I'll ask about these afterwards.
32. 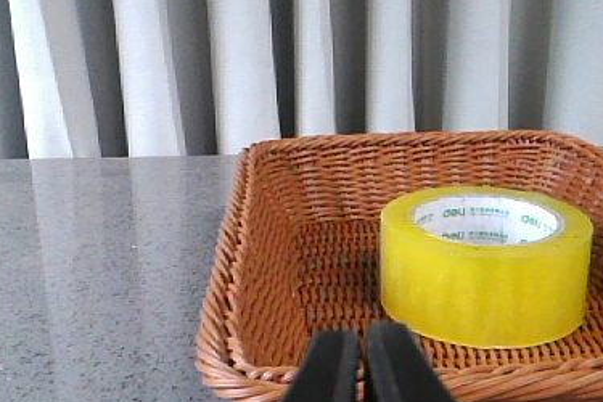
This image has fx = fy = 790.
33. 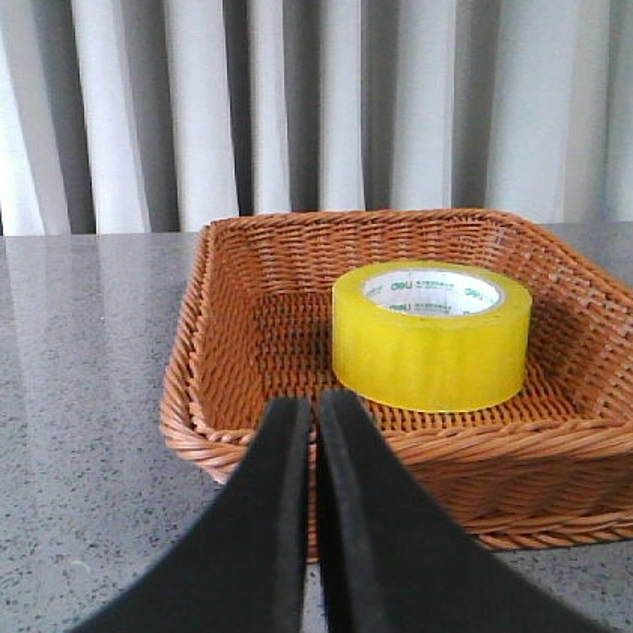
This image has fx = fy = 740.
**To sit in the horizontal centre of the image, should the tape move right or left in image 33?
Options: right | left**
left

